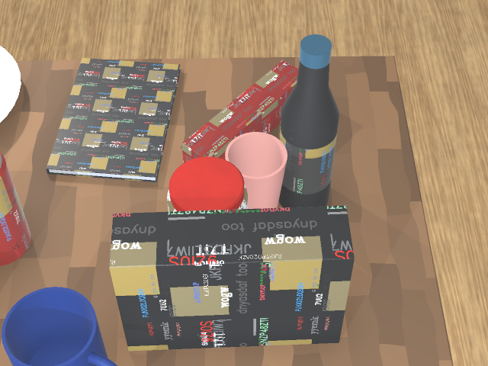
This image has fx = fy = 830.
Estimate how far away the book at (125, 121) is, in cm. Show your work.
Physical size ≈ 13.4 cm
Opposite edges: (65, 108), (167, 130)
Size in pixels = sqrt((167 - 65)^2 + (130 - 108)^2) = 104 px
Distance from the camera = focal length * physical size / size in pixels = 830 * 13.4 / 104 = 106.9 cm
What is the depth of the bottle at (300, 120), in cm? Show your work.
Physical size ≈ 5.8 cm
Opposite edges: (280, 119), (337, 122)
Size in pixels = sqrt((337 - 280)^2 + (122 - 119)^2) = 57 px
Distance from the camera = focal length * physical size / size in pixels = 830 * 5.8 / 57 = 84.5 cm
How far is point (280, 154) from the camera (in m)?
0.884
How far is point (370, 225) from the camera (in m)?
0.941
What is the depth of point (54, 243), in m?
0.926
